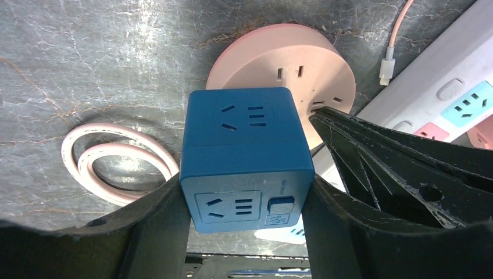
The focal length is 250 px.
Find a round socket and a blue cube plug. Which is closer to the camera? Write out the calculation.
Round socket: pixel (283, 56), depth ≈ 13.8 cm
Blue cube plug: pixel (247, 171), depth ≈ 10.4 cm
Compare the depths: 10.4 < 13.8
Closer: blue cube plug
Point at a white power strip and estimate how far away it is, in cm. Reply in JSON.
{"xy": [452, 66], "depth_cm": 16.3}
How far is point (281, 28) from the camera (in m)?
0.148
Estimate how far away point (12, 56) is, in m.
0.155
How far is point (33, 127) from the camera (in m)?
0.192
